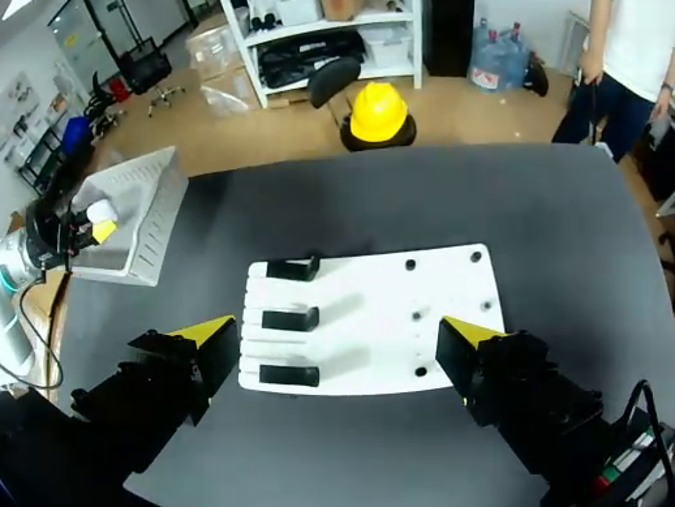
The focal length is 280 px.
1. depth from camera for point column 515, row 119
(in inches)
53.6
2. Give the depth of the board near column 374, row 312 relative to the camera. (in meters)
0.296
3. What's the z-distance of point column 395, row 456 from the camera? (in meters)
0.226
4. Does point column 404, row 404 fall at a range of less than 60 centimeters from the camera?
Yep
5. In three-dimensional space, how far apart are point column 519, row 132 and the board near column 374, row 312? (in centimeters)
167.8
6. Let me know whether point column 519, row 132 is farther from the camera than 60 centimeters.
Yep
